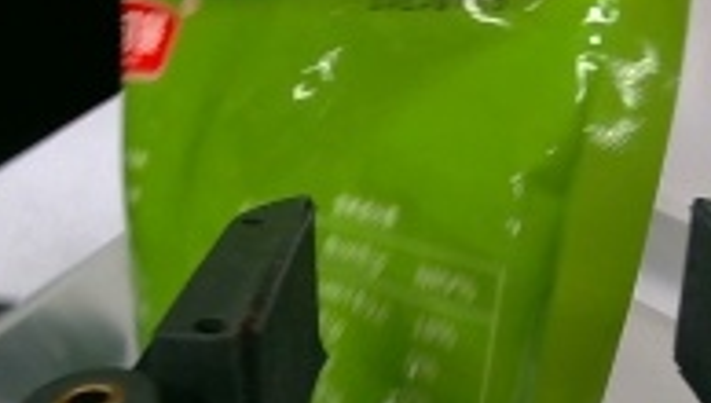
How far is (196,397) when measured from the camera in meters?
0.073

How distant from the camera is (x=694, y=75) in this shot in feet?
0.745

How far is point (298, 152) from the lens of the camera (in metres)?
0.137

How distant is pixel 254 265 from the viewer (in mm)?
85

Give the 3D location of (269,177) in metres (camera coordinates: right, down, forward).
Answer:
(-0.015, -0.004, 0.141)

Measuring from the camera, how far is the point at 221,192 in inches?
5.95

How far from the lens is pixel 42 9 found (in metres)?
1.020

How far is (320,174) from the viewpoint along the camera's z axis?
132mm

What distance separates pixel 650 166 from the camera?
4.02 inches

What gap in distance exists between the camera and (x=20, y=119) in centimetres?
104.8

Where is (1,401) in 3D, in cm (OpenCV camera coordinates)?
(-7.6, 4.3, 17.8)
